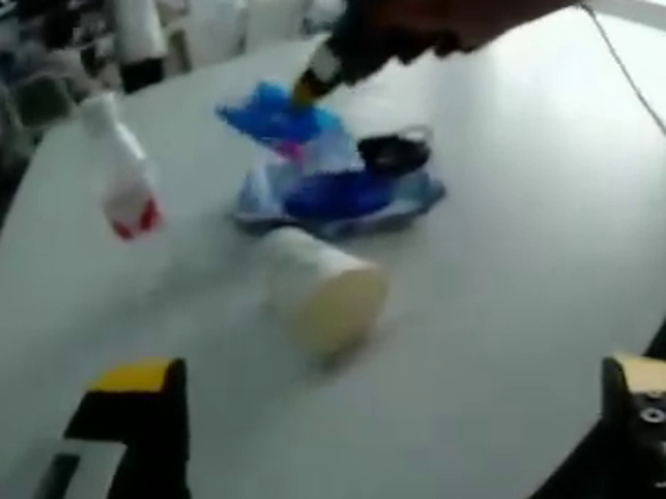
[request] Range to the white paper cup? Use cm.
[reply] 22.5 cm
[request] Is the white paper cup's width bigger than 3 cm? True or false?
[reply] true
